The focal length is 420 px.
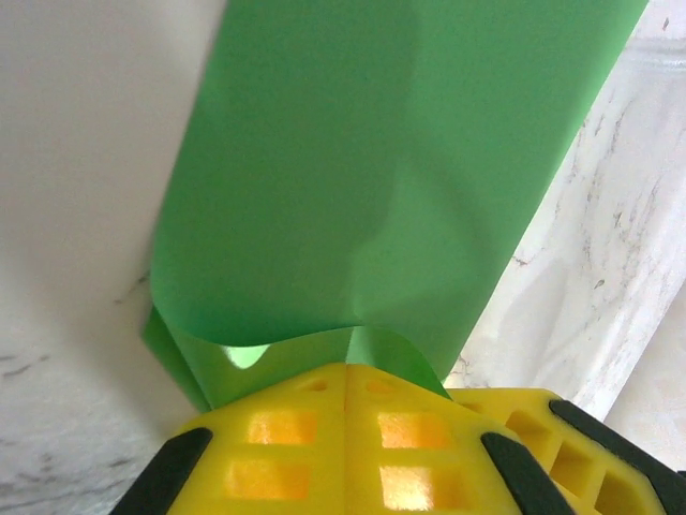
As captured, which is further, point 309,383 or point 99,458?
point 309,383

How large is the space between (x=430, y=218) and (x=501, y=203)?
0.03 metres

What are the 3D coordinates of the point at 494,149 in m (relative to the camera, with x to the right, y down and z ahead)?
(0.035, -0.024, 0.097)

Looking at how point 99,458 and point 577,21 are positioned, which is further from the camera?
point 577,21

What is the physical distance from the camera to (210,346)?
0.215 ft

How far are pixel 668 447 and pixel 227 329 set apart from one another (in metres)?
0.68

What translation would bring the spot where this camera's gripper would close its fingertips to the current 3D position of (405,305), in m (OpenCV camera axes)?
(0.014, -0.018, 0.004)

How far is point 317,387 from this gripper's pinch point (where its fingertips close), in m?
0.02

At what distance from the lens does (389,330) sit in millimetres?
98

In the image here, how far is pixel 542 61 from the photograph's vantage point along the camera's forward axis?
9.6 centimetres

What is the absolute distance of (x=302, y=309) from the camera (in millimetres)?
77

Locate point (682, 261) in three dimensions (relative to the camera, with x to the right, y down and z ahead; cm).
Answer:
(35.6, 0.6, 43.4)

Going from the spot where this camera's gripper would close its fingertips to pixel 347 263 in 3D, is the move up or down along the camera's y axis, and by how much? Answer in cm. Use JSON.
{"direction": "up", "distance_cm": 2.8}

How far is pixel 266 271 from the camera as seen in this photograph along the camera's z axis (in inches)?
2.67

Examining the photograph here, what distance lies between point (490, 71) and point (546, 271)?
0.317 ft

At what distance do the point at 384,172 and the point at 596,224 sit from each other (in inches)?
5.56

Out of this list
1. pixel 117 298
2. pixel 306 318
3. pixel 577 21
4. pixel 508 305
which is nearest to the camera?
pixel 117 298

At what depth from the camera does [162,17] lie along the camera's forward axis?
4.4 cm

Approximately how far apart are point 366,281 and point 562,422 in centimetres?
6.6

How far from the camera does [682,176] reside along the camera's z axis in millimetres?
259

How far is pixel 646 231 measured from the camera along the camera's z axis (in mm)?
253

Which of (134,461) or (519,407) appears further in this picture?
(519,407)

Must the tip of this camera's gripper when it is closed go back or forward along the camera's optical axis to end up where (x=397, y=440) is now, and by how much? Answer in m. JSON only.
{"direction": "back", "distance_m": 0.025}

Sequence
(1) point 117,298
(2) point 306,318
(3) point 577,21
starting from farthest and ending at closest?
(3) point 577,21, (2) point 306,318, (1) point 117,298

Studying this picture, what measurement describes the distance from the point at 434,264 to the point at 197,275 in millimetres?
58

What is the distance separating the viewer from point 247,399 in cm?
7.4

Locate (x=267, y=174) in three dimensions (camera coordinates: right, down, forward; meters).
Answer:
(-0.011, -0.012, 0.061)
